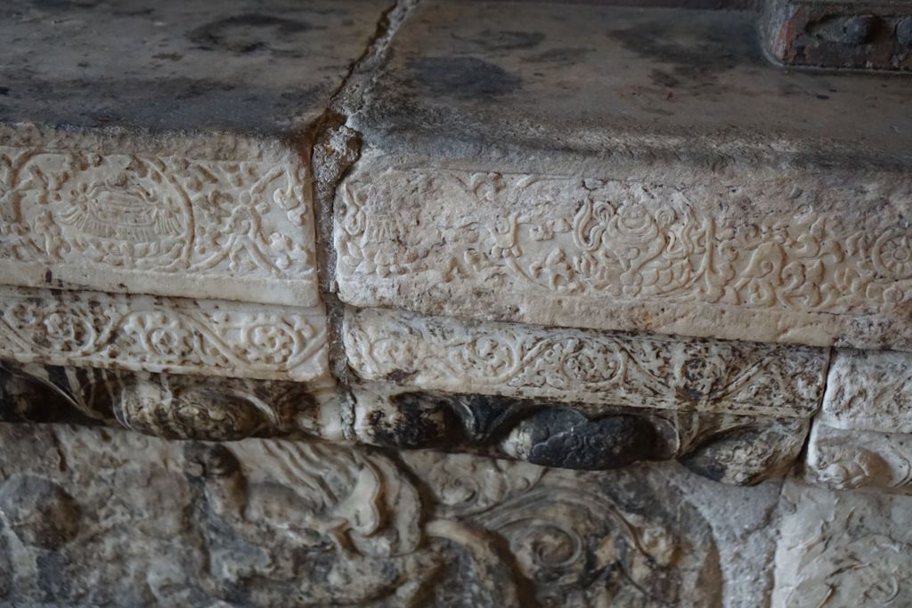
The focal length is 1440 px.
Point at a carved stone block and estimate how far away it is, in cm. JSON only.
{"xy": [583, 364], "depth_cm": 189.5}
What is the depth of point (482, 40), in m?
2.173
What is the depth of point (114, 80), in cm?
197.6
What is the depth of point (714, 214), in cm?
177.4
